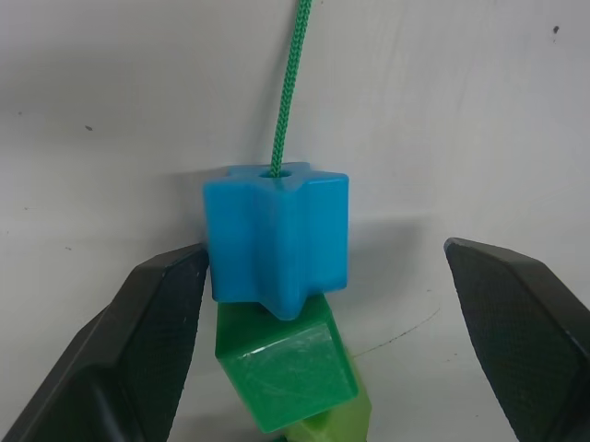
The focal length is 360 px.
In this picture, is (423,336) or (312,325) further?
(423,336)

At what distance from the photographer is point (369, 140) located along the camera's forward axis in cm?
10.4

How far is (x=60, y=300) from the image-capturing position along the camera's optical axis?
10.6 centimetres

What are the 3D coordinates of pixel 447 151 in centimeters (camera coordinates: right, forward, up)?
(4.6, 10.9, 2.1)

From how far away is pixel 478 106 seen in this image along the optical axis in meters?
0.106

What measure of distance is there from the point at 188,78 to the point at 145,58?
11mm

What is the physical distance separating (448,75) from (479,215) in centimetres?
4.6

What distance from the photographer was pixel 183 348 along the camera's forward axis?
81 mm

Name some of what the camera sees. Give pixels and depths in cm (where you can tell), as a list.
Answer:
- lace [287,88]
- dark green block [287,372]: 8.8 cm
- blue block [277,234]: 7.7 cm

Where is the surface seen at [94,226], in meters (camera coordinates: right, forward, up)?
(-0.056, 0.100, -0.002)

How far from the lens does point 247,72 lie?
3.64 inches

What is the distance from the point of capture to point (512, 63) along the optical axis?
0.338 feet

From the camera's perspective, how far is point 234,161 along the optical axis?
0.100m

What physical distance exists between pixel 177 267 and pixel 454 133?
8.7cm

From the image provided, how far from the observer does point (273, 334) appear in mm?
86

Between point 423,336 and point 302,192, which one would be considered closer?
point 302,192

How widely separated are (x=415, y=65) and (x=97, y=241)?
0.101 meters
